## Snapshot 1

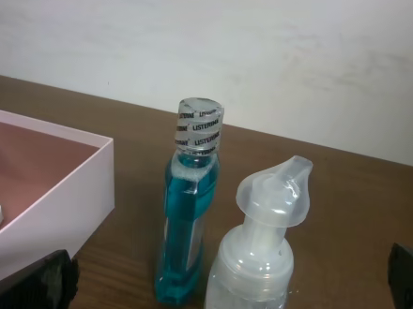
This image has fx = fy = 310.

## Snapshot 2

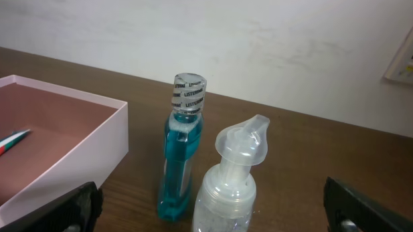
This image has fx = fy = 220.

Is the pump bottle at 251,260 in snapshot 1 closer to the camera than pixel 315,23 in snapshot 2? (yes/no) Yes.
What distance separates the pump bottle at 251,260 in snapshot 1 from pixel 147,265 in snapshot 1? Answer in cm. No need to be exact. 17 cm.
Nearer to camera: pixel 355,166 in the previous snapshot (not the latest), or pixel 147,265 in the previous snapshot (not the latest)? Pixel 147,265 in the previous snapshot (not the latest).
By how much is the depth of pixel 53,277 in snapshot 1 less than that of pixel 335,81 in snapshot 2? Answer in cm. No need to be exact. 47 cm.
